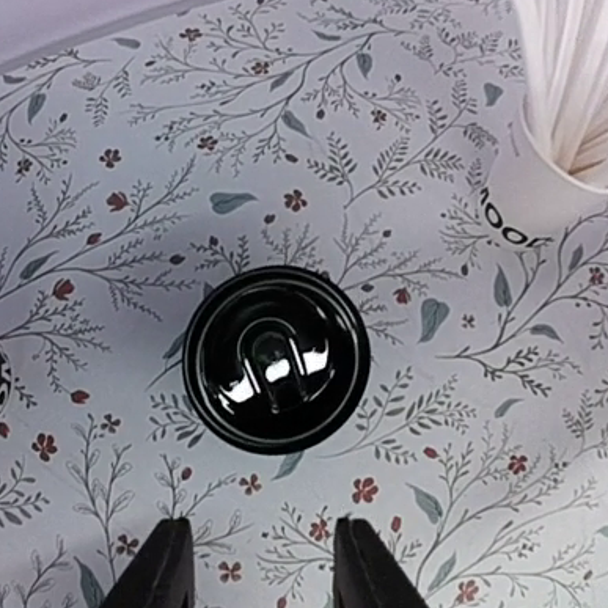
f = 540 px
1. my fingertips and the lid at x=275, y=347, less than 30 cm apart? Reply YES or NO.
YES
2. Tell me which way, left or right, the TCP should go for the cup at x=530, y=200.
right
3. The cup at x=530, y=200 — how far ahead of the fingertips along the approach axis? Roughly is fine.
9 in
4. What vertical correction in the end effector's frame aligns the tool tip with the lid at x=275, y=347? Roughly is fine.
down 2 in
